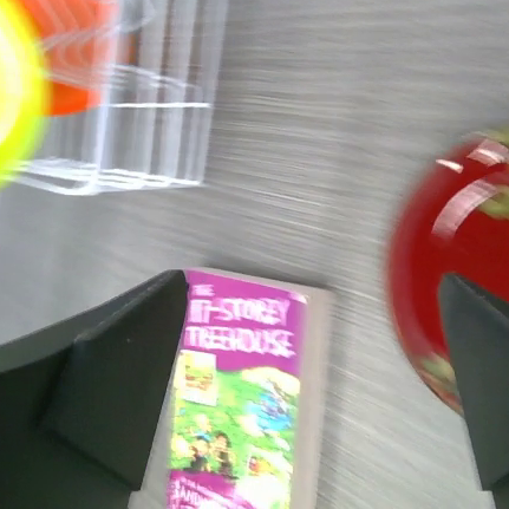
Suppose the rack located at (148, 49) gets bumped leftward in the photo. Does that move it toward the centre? no
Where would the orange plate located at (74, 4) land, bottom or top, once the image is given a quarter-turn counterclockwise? bottom
